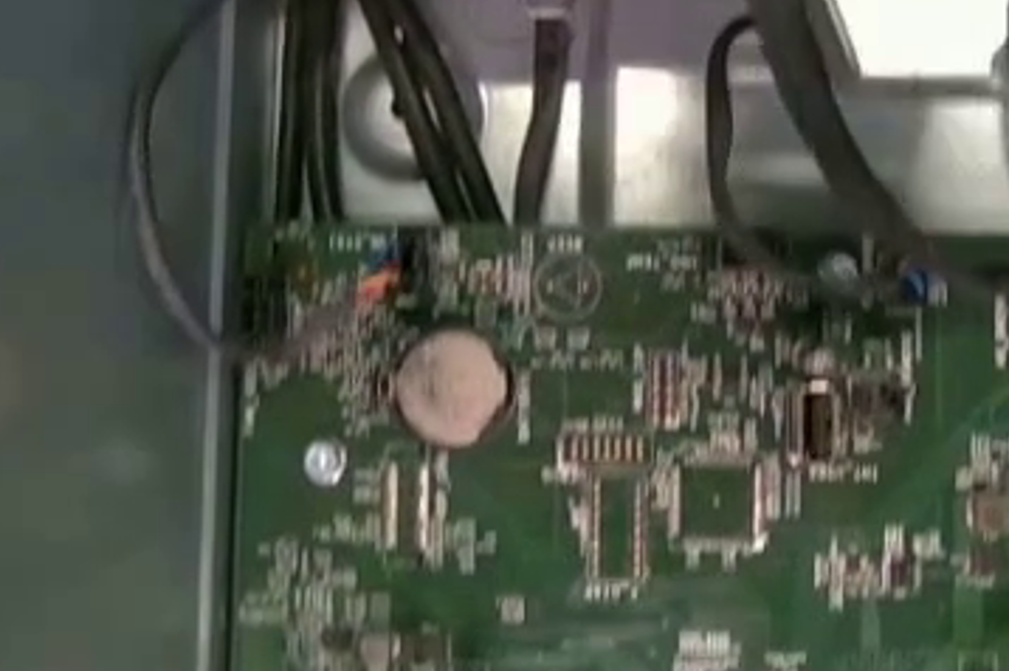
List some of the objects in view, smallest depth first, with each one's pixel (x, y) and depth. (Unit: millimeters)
black cable: [720, 125], 216 mm
black cable: [317, 190], 221 mm

